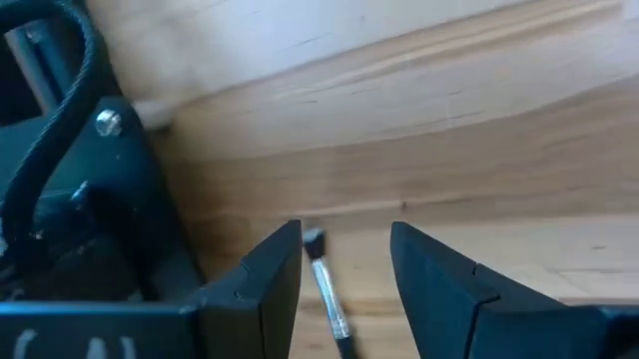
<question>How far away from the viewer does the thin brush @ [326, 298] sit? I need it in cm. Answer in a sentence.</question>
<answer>From the viewpoint of this photo, the thin brush @ [326, 298] is 14 cm away.</answer>
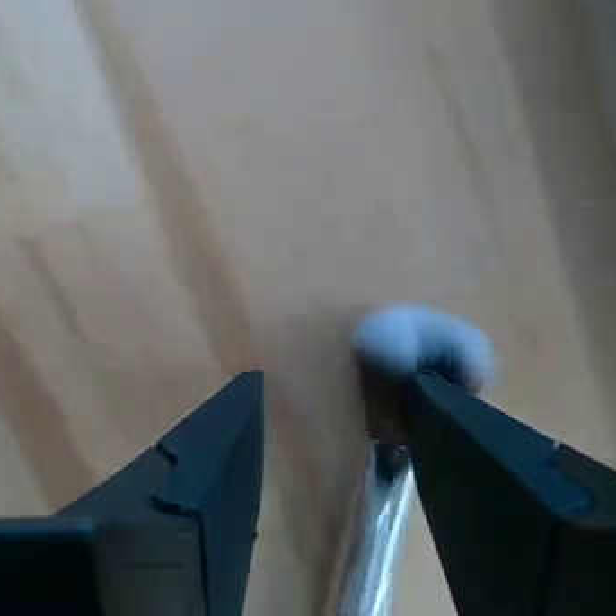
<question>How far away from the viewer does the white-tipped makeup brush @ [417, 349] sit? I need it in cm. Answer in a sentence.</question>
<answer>From the viewpoint of this photo, the white-tipped makeup brush @ [417, 349] is 11 cm away.</answer>
